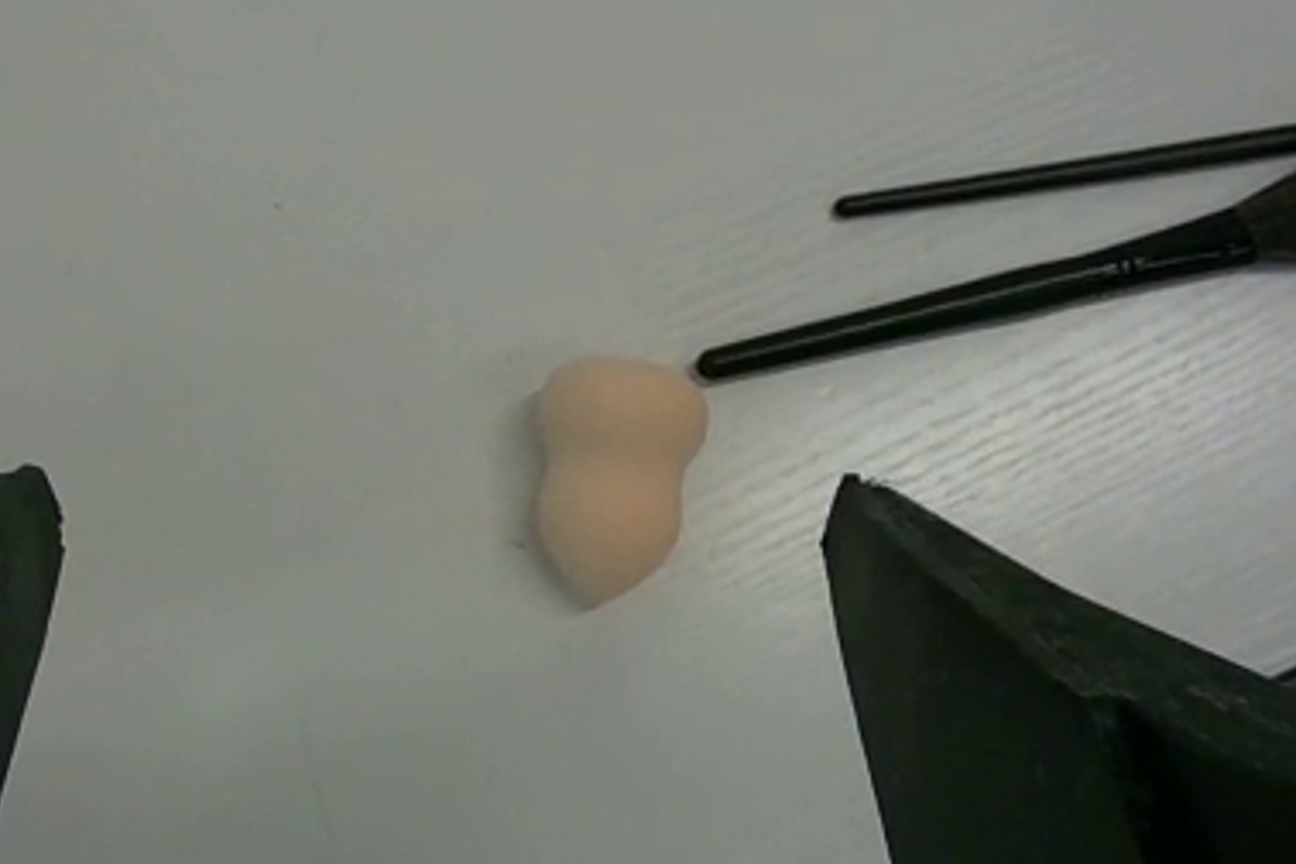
(1) With respect to the sponge at (612,478), is the thin pencil at (1174,152) on the right or the left as seen in the photo?
Solution: Right
(2) quick one: in the image, would the sponge at (612,478) go down or up to get to the black brush at (1037,282)?
Solution: Up
(3) right or left: where does the black brush at (1037,282) have to go to get to the sponge at (612,478)?
Solution: Left
(4) Is the sponge at (612,478) too wide to fit between the fingers when they open to 1.9 cm?
Solution: Yes
